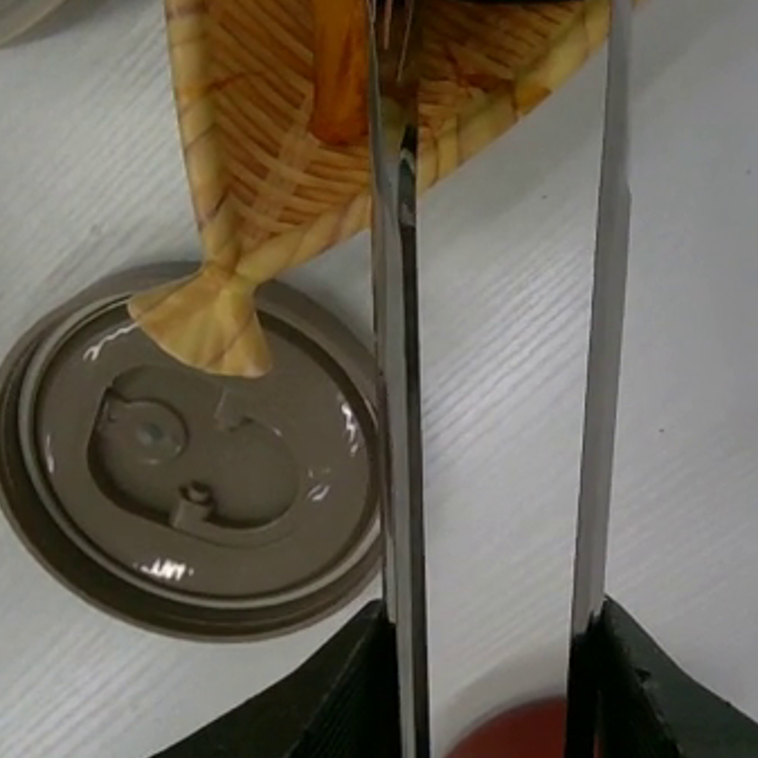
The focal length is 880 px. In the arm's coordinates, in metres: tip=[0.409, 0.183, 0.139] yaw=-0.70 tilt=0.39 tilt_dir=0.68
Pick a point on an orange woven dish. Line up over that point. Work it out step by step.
Orange woven dish: pixel (280, 196)
Going straight down, the gripper lands at: (464, 365)
Error right in the image ≈ -0.041 m
Error up in the image ≈ 0.053 m
Image right, in the arm's axes = (cos(yaw), sin(yaw)) = (cos(-0.70), sin(-0.70)) = (0.765, -0.644)
Image up, in the arm's axes = (-sin(yaw), cos(yaw)) = (0.644, 0.765)
Move = error right × image right + error up × image up = -0.041 × (0.765, -0.644) + 0.053 × (0.644, 0.765) = (0.003, 0.067) m
New position = tip + move = (0.409, 0.183) + (0.003, 0.067) = (0.412, 0.250) m
Length of the move = √(0.003² + 0.067²) = 0.067 m
Lined up to begin with (within 0.02 m)? 0.067 ≥ 0.02, so no
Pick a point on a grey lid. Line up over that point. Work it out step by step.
Grey lid: pixel (205, 504)
Going straight down, the gripper lands at: (464, 365)
Error right in the image ≈ -0.078 m
Error up in the image ≈ -0.041 m
Image right, in the arm's axes = (cos(yaw), sin(yaw)) = (cos(-0.70), sin(-0.70)) = (0.765, -0.644)
Image up, in the arm's axes = (-sin(yaw), cos(yaw)) = (0.644, 0.765)
Move = error right × image right + error up × image up = -0.078 × (0.765, -0.644) + (-0.041) × (0.644, 0.765) = (-0.086, 0.019) m
New position = tip + move = (0.409, 0.183) + (-0.086, 0.019) = (0.323, 0.202) m
Length of the move = √((-0.086)² + 0.019²) = 0.088 m
Lined up to begin with (within 0.02 m)? 0.088 ≥ 0.02, so no
